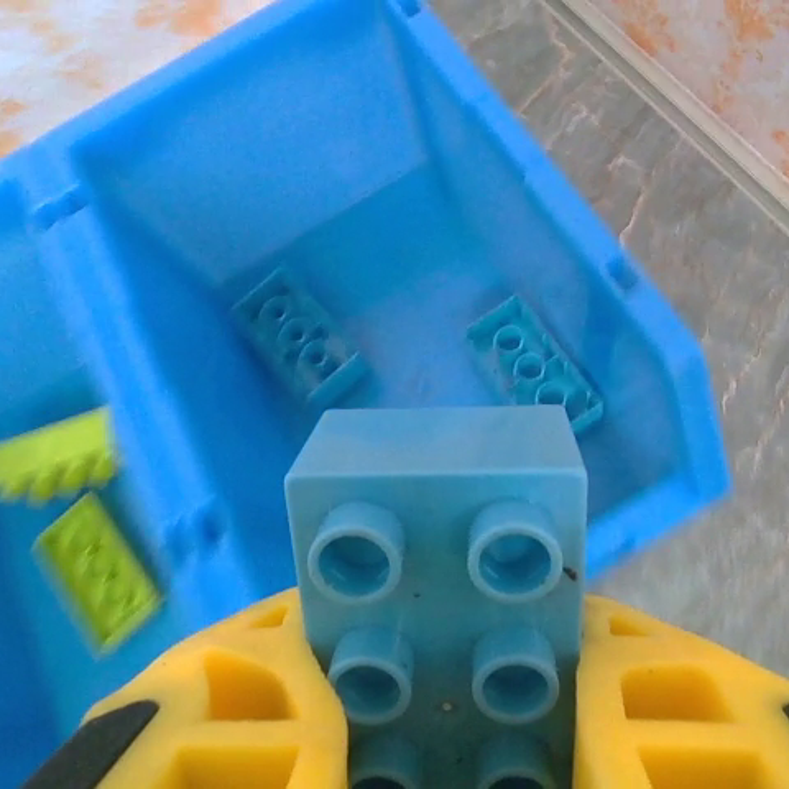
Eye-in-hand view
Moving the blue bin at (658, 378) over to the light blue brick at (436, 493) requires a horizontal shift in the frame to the left.
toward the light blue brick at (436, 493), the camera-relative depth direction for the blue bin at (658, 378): closer
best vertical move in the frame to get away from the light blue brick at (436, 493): down
